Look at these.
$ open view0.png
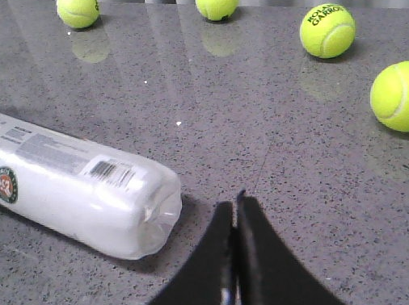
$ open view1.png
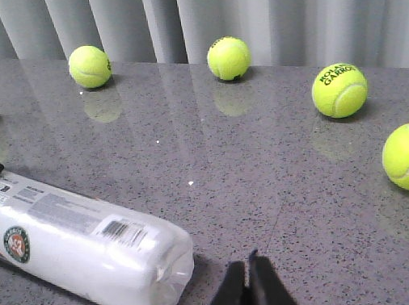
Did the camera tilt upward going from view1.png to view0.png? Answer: no
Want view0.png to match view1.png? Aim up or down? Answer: up
